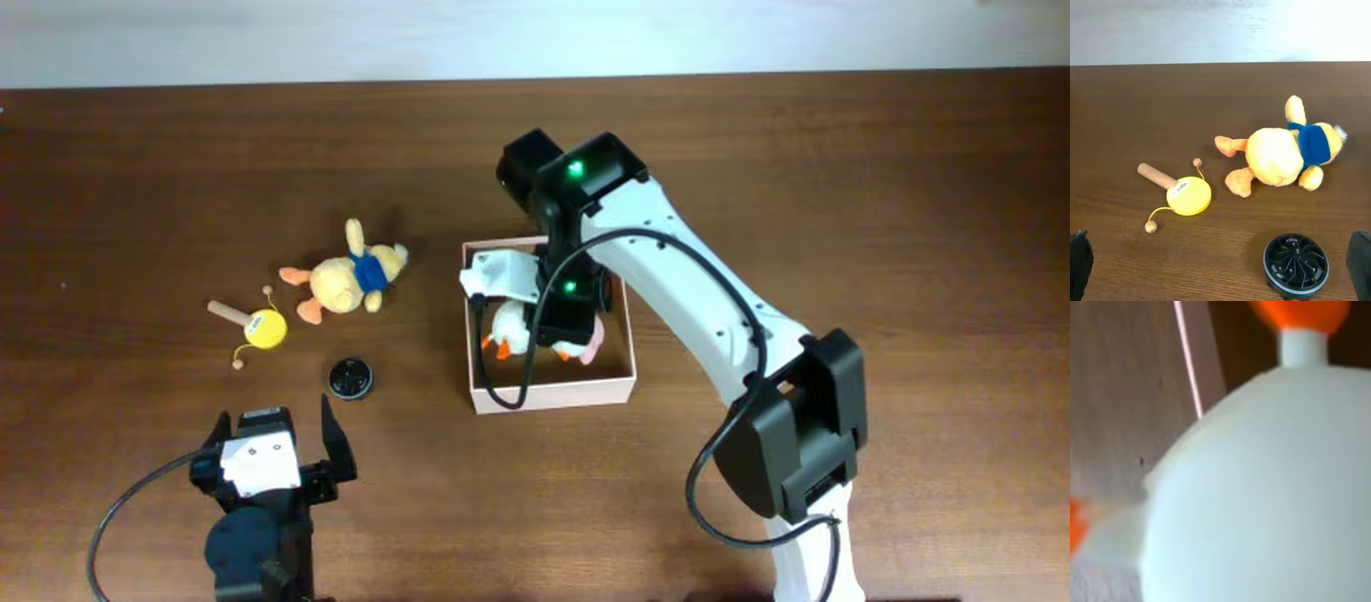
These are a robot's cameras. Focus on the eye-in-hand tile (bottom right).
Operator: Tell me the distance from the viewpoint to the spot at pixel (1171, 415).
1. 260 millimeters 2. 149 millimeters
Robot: 1.
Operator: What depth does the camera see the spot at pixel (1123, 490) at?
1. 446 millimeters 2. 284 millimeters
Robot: 2.
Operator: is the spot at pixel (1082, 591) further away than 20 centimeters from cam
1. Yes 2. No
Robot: 1.
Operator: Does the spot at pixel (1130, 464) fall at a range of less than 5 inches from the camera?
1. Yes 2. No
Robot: 2.
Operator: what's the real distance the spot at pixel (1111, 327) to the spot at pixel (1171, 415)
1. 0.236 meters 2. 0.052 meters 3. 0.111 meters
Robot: 2.
